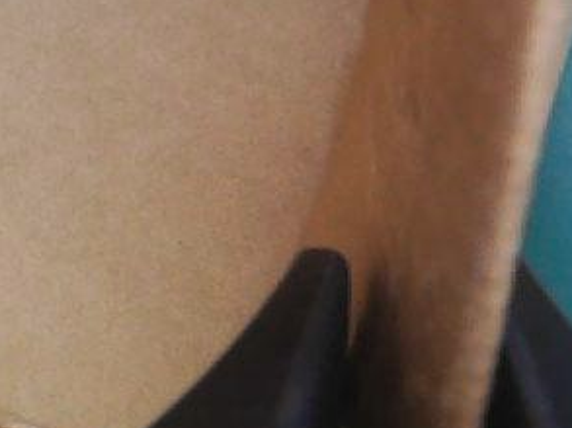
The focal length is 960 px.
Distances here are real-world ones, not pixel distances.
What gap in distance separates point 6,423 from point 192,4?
101 millimetres

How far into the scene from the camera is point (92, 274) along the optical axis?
8.39 inches

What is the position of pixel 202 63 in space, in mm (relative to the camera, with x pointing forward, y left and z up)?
(194, 17, 30)

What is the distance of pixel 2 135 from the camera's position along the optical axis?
21.2cm

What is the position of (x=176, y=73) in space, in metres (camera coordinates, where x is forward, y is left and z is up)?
(0.196, 0.022, 0.028)

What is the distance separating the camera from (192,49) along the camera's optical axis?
0.194 meters

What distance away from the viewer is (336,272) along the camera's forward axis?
11.4 centimetres

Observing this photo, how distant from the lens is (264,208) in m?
0.198

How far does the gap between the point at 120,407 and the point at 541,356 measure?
140 mm

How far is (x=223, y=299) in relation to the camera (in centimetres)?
20.5

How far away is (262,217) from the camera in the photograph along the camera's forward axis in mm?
199

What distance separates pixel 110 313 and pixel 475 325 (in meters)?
0.129

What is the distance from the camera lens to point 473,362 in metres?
0.099

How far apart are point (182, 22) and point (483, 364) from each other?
0.113 metres

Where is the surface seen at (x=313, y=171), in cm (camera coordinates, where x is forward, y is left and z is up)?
(19.3, -0.5, 0.8)

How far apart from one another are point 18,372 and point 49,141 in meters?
0.051

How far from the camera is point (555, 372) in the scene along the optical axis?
3.56 inches
